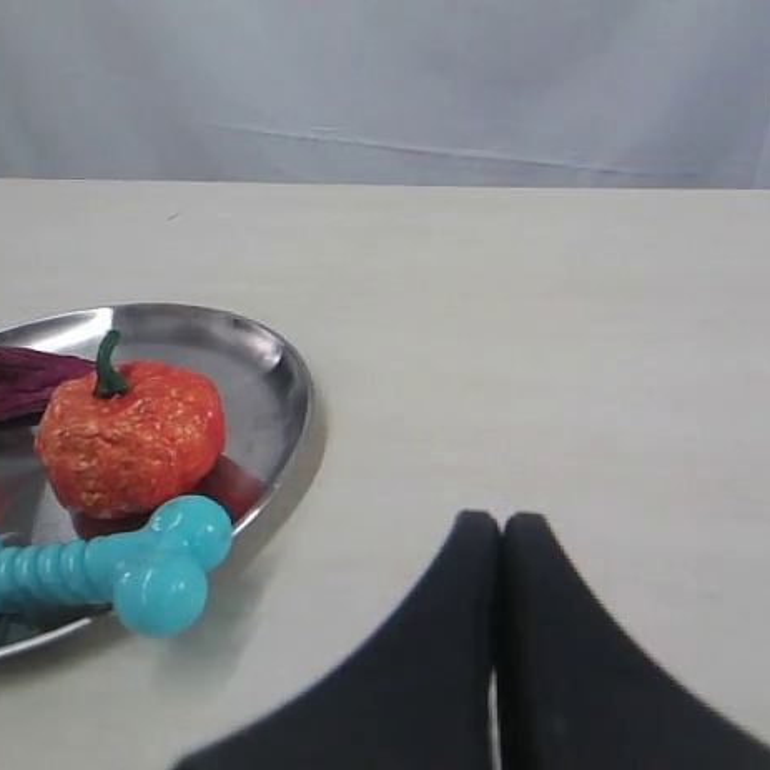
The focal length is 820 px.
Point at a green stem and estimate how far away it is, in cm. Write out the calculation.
Position in the image: (112, 383)
Edges: (102, 342), (112, 396)
Span in the image = sqrt((112 - 102)^2 + (396 - 342)^2) = 55 px
Real span: about 2.6 cm
Depth = focal length * real span / span in the image = 820 * 2.6 / 55 = 38.8 cm
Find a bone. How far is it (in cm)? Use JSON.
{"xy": [148, 572], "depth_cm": 29.4}
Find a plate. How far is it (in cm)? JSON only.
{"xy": [2, 491], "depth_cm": 40.4}
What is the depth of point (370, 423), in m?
0.43
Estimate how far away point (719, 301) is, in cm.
51.3
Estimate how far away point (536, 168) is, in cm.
103.3
